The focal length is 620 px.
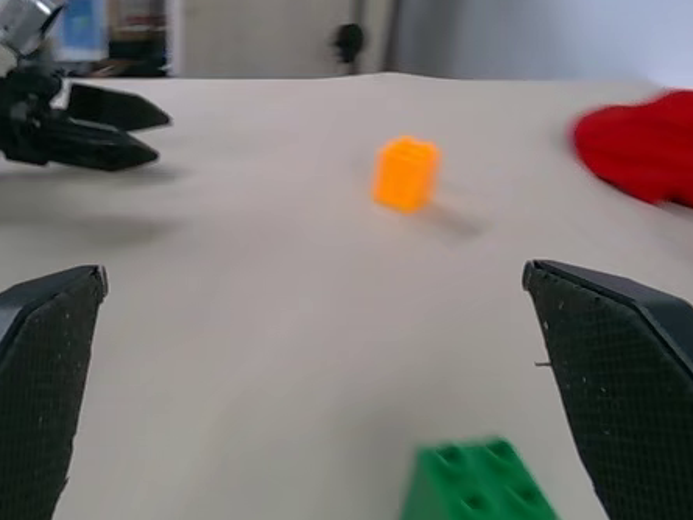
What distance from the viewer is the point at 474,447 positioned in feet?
0.627

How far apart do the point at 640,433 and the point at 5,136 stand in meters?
0.377

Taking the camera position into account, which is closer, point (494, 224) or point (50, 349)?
point (50, 349)

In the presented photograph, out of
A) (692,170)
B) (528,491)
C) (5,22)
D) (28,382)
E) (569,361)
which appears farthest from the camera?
(692,170)

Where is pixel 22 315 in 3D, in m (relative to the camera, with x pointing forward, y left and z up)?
(0.071, 0.039, -0.007)

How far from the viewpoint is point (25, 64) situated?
35.4 cm

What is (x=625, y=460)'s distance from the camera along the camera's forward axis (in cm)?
7.9

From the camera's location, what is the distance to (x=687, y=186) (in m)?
0.487

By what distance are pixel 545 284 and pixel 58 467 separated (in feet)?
0.254

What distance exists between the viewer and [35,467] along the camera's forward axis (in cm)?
7.0

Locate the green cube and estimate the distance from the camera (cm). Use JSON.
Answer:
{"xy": [478, 517], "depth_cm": 16.8}

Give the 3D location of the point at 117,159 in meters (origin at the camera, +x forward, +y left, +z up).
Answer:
(0.377, 0.145, 0.064)

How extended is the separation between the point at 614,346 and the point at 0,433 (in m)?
0.073

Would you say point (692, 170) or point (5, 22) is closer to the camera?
point (5, 22)

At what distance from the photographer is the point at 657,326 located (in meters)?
0.075

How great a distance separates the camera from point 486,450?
0.189 metres

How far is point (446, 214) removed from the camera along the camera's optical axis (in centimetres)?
42.9
